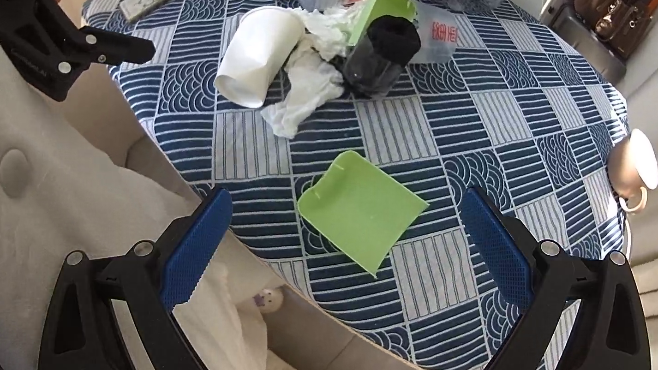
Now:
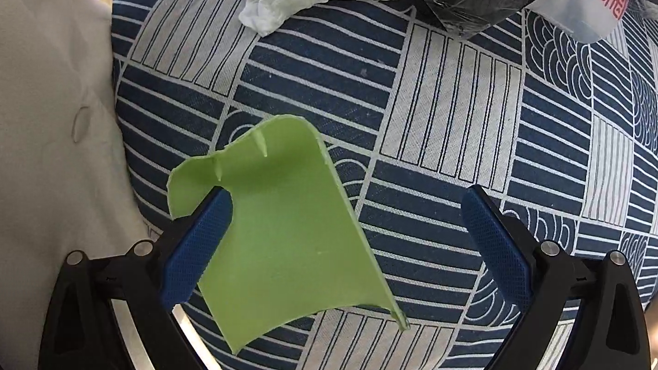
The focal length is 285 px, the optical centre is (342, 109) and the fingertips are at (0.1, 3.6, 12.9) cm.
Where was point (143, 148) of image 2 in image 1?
[254, 220]
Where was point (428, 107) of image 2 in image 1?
[381, 136]
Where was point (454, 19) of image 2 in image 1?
[375, 92]
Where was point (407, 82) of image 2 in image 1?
[367, 130]
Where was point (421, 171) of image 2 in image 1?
[394, 164]
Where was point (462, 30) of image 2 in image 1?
[380, 94]
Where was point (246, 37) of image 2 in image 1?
[282, 142]
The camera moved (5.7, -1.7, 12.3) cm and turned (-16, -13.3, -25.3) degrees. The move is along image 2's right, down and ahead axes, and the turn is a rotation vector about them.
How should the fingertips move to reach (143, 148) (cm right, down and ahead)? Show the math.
Same point in image 1: (254, 220)
Lens distortion: too large to triangulate
Depth by eye ≈ 11.3 cm
Right of the camera ≈ -9.7 cm
Down from the camera ≈ 1.9 cm
From the fingertips = (right, down, depth) - fingertips = (-9.7, 1.9, 11.3) - (0.1, 3.6, 12.9) = (-9.8, -1.7, -1.6) cm
Between the fingers? no
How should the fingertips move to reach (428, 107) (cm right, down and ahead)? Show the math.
Same point in image 1: (381, 136)
Lens distortion: too large to triangulate
Depth by eye ≈ 12.6 cm
Right of the camera = (x - centre x) × depth / focal length = (428 - 342) × 12.6 / 285 = 3.8 cm
Down from the camera = (y - centre y) × depth / focal length = (107 - 109) × 12.6 / 285 = -0.1 cm
From the fingertips = (right, down, depth) - fingertips = (3.8, -0.1, 12.6) - (0.1, 3.6, 12.9) = (3.7, -3.7, -0.3) cm
Between the fingers? no
